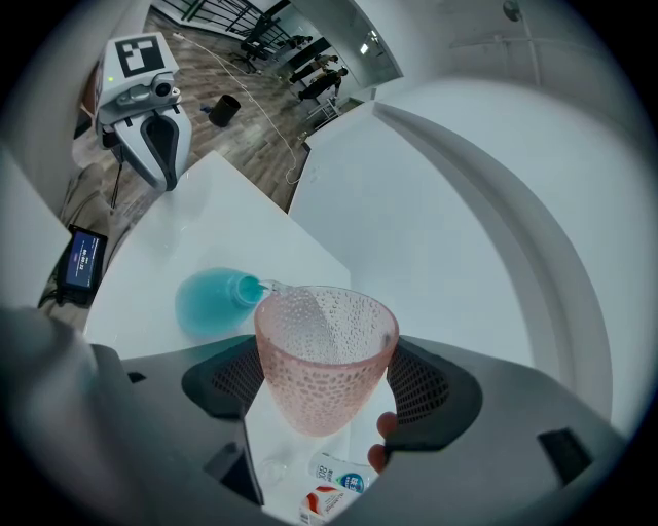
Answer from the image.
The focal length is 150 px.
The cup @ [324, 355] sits 4.1 inches from the camera.
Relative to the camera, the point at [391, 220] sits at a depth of 29.3 inches.
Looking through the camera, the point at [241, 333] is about 8.8 inches away.
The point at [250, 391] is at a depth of 2.5 inches.
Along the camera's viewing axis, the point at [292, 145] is 85.6 inches out.
